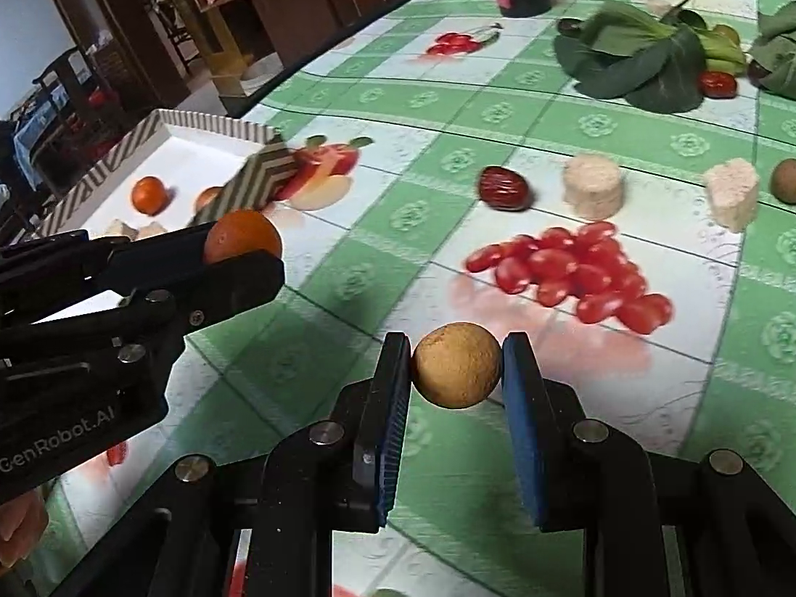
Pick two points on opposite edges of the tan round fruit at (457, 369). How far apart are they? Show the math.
True size ≈ 2.3 cm
Opposite edges: (457, 322), (457, 409)
Size in the image = 409 - 322 = 87 px
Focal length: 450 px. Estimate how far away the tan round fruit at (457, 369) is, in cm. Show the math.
Distance = focal length · true size / size in the image = 450 · 2.3 / 87 = 11.9 cm
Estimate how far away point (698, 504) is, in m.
0.061
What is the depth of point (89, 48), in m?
2.828
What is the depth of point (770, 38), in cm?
23.9
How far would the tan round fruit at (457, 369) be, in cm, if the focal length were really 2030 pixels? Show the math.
Distance = focal length · true size / size in the image = 2030 · 2.3 / 87 = 53.7 cm
